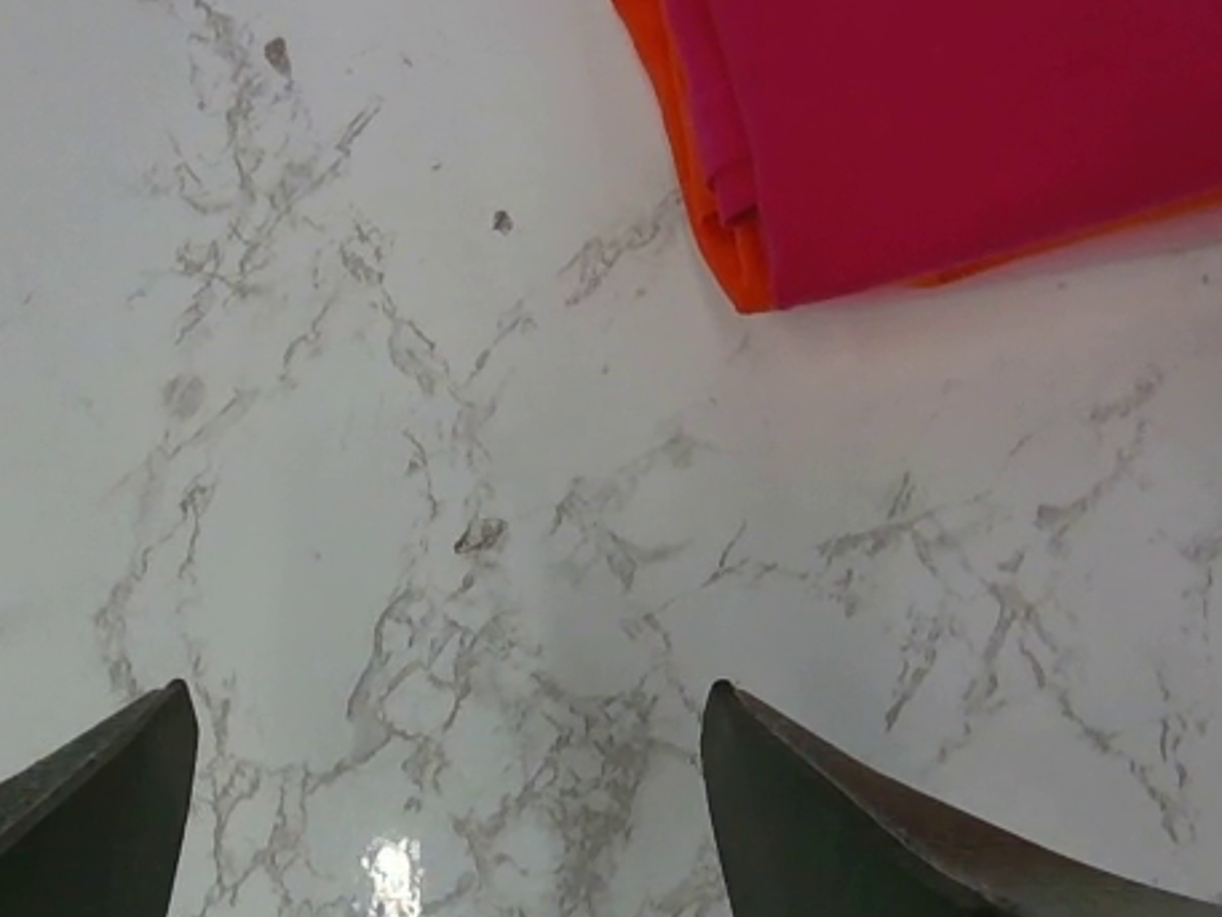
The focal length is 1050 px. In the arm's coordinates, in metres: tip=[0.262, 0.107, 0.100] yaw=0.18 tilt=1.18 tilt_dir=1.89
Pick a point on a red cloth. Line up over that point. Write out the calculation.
Red cloth: pixel (953, 97)
Spot straight below the gripper: (574, 776)
Offset right in the picture ≈ 0.087 m
Offset up in the picture ≈ 0.114 m
Picture right, in the arm's axes = (cos(yaw), sin(yaw)) = (cos(0.18), sin(0.18)) = (0.984, 0.179)
Picture up, in the arm's axes = (-sin(yaw), cos(yaw)) = (-0.179, 0.984)
Move = offset right * picture right + offset up * picture up = 0.087 * (0.984, 0.179) + 0.114 * (-0.179, 0.984) = (0.065, 0.128) m
Goal = tip + move = (0.262, 0.107) + (0.065, 0.128) = (0.327, 0.235) m
Distance to move = sqrt(0.065^2 + 0.128^2) = 0.144 m
Lined up to begin with (within 0.02 m)? 0.144 >= 0.02, so no
